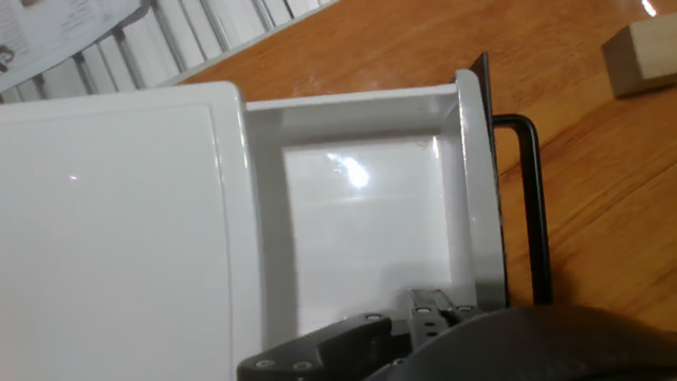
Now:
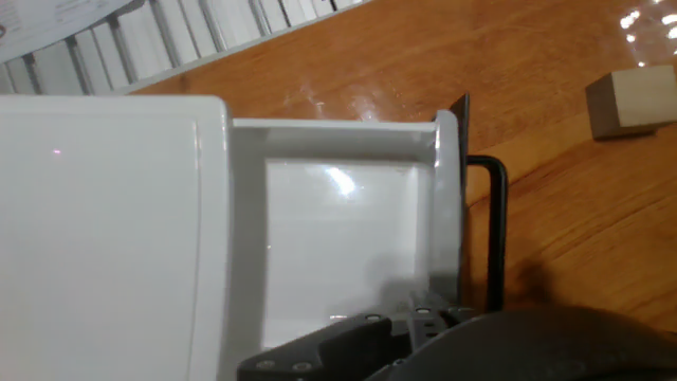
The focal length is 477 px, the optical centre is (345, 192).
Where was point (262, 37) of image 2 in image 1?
[267, 32]
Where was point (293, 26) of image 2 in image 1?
[297, 18]
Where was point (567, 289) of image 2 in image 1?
[604, 255]
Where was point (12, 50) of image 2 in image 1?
[21, 73]
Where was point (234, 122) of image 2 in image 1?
[247, 106]
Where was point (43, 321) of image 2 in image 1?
[77, 326]
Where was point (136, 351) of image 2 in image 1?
[173, 348]
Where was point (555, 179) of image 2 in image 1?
[580, 143]
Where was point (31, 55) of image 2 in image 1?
[40, 76]
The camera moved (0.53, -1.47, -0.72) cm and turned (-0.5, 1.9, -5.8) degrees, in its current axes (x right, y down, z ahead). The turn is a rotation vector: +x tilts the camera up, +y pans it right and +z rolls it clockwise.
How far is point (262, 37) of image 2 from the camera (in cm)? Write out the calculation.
Match in image 1: (267, 32)
Lens distortion: small
Without the rotation = (267, 32) rotated by (0.5, -1.9, 5.8) degrees = (267, 19)
Disparity in y = 19 − 37 = -18 px
Pixels from centre = 19 − 192 = -173 px
Depth = (focal length × move down − pixels from centre × move ahead) ÷ disparity = (477 × (-1.47) − (-173) × (-0.72)) ÷ (-18) = (-701.19 − 124.56) ÷ (-18) = -825.75 ÷ (-18) = 45.9 cm
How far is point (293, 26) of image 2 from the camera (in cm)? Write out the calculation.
Match in image 1: (297, 18)
Lens distortion: small
Without the rotation = (297, 18) rotated by (0.5, -1.9, 5.8) degrees = (299, 8)
Disparity in y = 8 − 26 = -18 px
Pixels from centre = 8 − 192 = -184 px
Depth = (focal length × move down − pixels from centre × move ahead) ÷ disparity = (477 × (-1.47) − (-184) × (-0.72)) ÷ (-18) = (-701.19 − 132.48) ÷ (-18) = -833.67 ÷ (-18) = 46.3 cm
